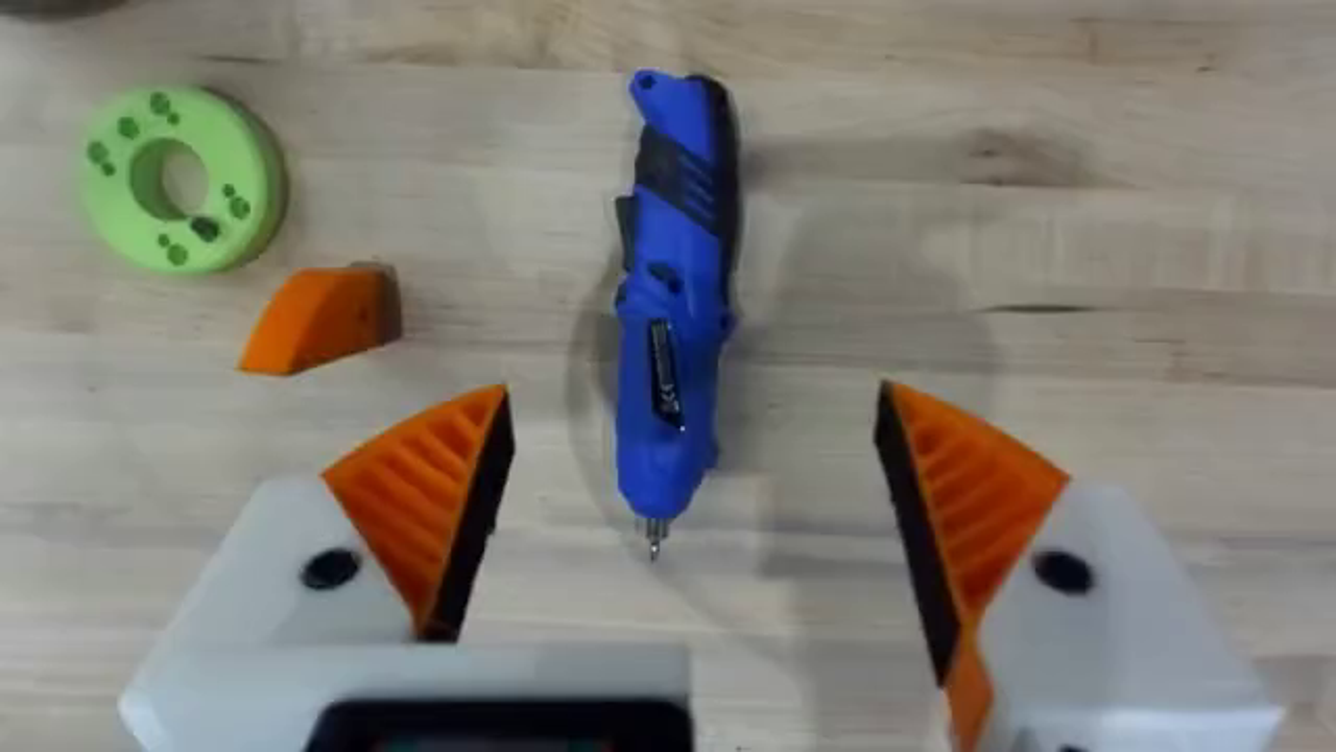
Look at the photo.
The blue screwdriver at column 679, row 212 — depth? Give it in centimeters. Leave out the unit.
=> 33.3
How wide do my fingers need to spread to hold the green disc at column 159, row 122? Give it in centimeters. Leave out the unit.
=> 9.0
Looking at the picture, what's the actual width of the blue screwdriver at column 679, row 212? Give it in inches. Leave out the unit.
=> 2.1
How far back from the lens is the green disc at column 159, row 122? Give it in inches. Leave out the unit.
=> 13.8
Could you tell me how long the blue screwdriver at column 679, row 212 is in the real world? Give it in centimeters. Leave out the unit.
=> 19.7
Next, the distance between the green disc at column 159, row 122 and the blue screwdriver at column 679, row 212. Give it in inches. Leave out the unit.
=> 9.6
